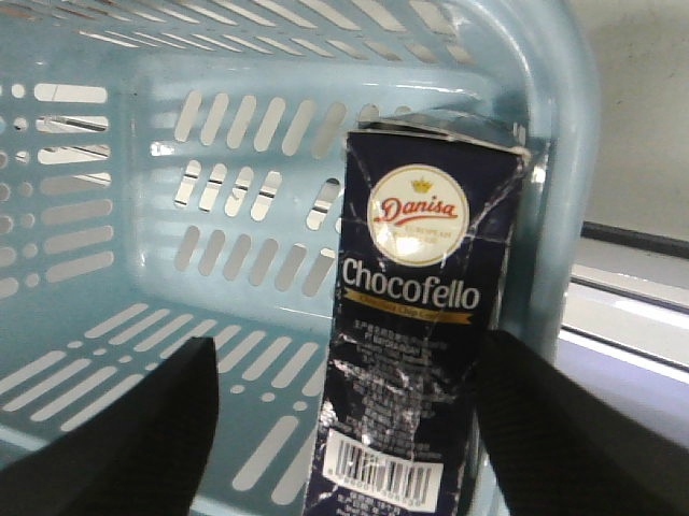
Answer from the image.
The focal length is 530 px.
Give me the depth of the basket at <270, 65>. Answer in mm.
around 283 millimeters
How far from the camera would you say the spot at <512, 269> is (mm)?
around 122 millimeters
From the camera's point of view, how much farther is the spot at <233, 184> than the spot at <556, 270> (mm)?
around 194 millimeters
